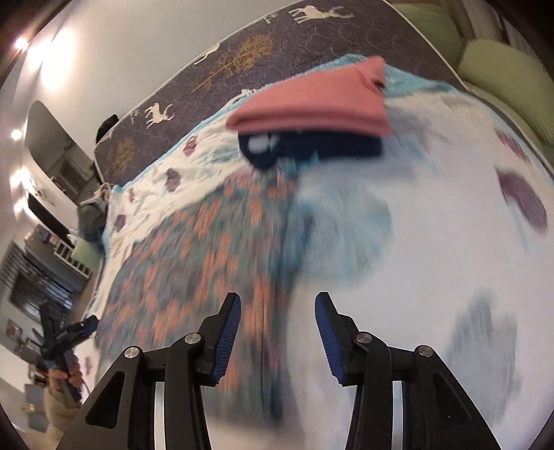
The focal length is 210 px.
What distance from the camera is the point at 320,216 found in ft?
0.692

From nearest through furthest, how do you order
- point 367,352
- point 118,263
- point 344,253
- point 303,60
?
point 367,352
point 344,253
point 303,60
point 118,263

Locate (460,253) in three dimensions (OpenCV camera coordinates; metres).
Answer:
(0.154, 0.009, 0.133)

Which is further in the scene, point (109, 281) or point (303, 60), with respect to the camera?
point (109, 281)

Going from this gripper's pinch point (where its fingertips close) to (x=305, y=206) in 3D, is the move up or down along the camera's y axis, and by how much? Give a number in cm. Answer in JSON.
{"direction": "up", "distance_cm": 7.6}

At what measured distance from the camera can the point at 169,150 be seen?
875mm

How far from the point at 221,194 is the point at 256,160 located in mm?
80

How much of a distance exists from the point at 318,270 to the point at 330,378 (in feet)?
0.284

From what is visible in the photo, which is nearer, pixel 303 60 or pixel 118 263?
pixel 303 60

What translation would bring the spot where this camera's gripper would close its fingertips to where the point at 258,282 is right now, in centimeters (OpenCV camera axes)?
(-2.0, -0.1, 6.0)

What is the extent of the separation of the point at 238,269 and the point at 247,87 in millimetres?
790

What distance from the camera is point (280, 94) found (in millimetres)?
222

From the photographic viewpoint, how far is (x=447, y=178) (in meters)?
0.183

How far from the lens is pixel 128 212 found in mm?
958

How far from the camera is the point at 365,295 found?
147mm

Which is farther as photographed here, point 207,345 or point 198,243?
point 198,243

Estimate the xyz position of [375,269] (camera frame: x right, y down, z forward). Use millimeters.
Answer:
(76, 21, 156)

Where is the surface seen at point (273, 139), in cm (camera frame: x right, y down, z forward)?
(-0.7, -14.0, 26.7)

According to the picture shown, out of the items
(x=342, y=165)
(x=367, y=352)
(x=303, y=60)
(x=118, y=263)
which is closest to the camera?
(x=367, y=352)

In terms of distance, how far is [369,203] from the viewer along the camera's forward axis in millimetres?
199

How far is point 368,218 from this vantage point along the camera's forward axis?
188mm

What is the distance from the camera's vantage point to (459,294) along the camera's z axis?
115 millimetres

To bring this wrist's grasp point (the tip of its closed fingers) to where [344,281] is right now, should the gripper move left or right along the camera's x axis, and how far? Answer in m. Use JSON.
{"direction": "right", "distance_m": 0.050}

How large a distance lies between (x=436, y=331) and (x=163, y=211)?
56.6cm

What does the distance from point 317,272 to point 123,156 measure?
1.424 metres

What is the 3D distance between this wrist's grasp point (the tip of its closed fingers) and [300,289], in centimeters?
4.4

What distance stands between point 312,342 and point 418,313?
0.262ft
